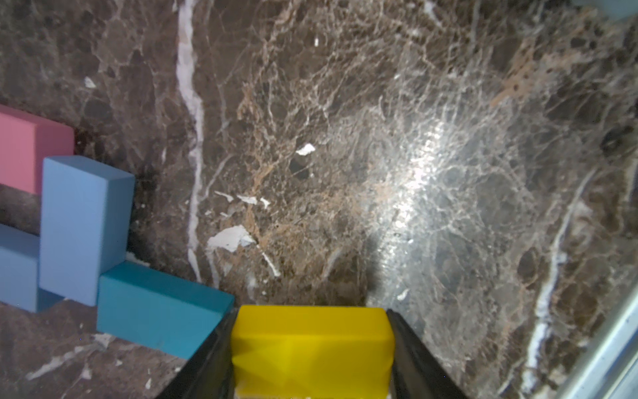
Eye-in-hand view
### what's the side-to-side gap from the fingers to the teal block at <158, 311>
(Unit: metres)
Probably 0.072 m left.

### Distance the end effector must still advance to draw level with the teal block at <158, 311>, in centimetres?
0.9 cm or so.

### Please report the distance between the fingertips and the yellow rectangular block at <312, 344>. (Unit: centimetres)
roughly 1.5 cm

